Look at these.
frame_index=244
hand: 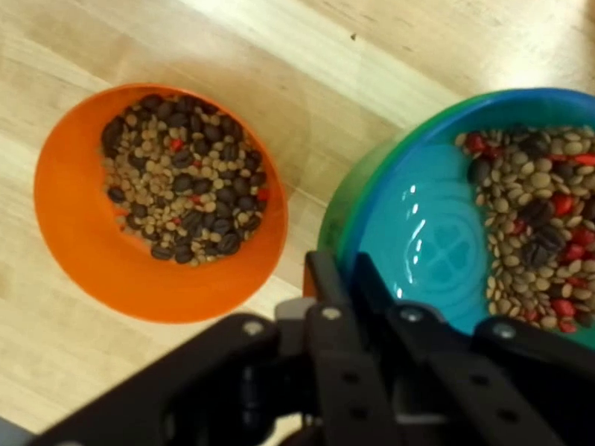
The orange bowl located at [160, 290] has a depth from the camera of 28.0 centimetres.
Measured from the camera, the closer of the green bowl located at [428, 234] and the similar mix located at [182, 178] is the green bowl.
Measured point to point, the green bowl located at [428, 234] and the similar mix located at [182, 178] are 12.2 centimetres apart.
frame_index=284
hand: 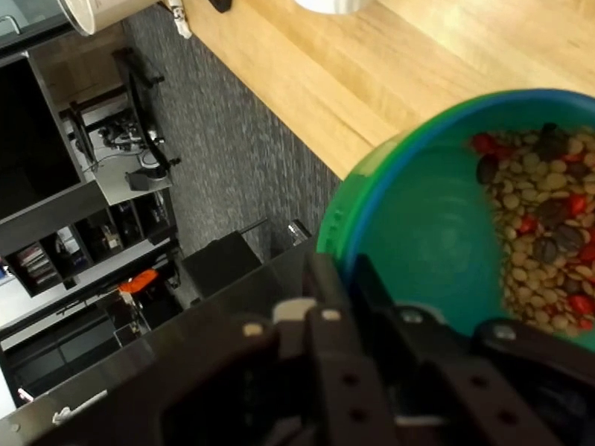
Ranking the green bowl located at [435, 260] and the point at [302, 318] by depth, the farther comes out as the green bowl located at [435, 260].
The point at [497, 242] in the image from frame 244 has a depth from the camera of 21.5 centimetres.
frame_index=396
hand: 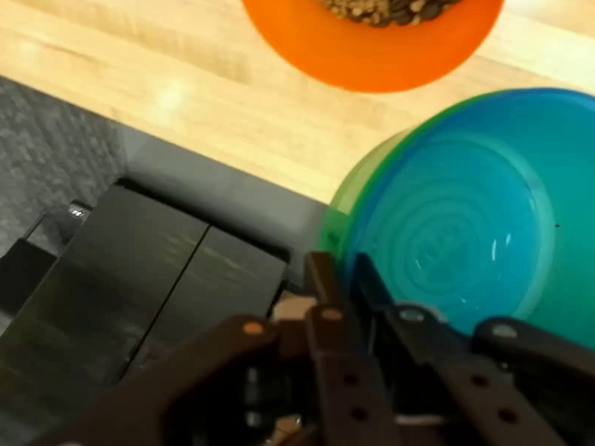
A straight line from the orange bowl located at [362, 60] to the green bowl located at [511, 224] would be 12.1 centimetres long.
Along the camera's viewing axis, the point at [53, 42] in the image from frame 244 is 26.3 centimetres out.
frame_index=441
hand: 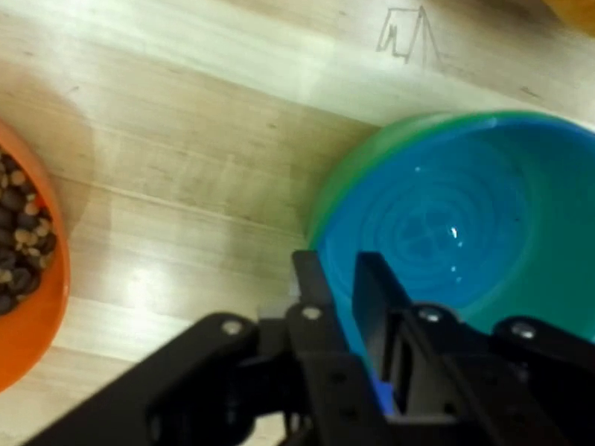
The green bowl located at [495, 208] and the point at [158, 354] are 17.5 centimetres apart.
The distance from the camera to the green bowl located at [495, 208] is 23.9 centimetres.
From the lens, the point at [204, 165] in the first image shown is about 26.5 centimetres away.
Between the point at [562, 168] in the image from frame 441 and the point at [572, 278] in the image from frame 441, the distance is 4.7 centimetres.
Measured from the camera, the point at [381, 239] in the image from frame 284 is 20.0 centimetres away.
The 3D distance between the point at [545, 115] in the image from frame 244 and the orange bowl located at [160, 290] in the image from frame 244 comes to 19.1 centimetres.
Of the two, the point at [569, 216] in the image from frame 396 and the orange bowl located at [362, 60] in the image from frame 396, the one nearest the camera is the point at [569, 216] in the image from frame 396.
